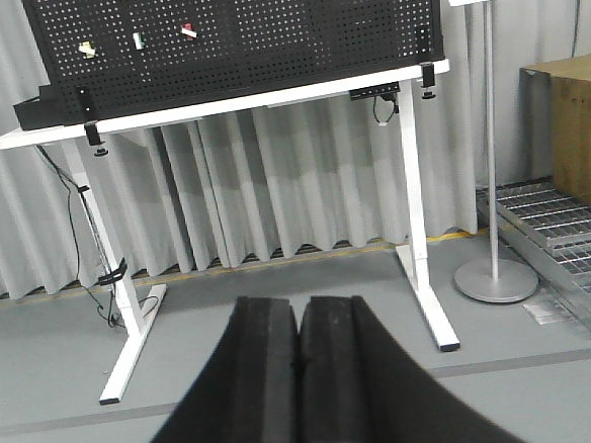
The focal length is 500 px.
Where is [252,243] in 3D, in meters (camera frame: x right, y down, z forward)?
(-0.191, 0.097, 2.231)

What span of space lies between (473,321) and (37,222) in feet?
5.923

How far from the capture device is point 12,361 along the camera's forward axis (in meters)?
1.892

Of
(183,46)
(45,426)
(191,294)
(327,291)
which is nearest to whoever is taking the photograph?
(183,46)

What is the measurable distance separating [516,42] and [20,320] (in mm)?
2375

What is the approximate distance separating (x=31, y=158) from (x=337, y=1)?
4.903 ft

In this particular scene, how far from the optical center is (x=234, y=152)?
2.036 m

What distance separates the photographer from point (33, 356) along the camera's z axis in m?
1.897

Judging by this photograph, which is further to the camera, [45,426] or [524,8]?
[524,8]

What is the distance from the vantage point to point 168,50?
1.234 m

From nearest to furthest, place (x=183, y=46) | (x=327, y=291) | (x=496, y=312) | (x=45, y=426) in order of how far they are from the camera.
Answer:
(x=183, y=46), (x=45, y=426), (x=496, y=312), (x=327, y=291)

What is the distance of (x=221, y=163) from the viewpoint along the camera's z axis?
2060 millimetres

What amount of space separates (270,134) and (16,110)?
36.89 inches

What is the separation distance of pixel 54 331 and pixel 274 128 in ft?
3.925

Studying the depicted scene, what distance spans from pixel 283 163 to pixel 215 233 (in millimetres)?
431

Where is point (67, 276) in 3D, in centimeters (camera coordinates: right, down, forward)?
(-103.8, 25.0, 231.4)

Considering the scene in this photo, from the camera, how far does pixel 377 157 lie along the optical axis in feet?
6.745

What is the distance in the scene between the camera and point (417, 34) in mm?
1241

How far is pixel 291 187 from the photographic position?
213.9 cm

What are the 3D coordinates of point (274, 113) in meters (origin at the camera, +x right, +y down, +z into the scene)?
(-0.082, -0.427, 1.965)

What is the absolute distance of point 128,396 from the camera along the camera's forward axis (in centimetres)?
161.2

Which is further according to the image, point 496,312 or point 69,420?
point 496,312

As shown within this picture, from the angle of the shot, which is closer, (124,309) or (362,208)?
(124,309)
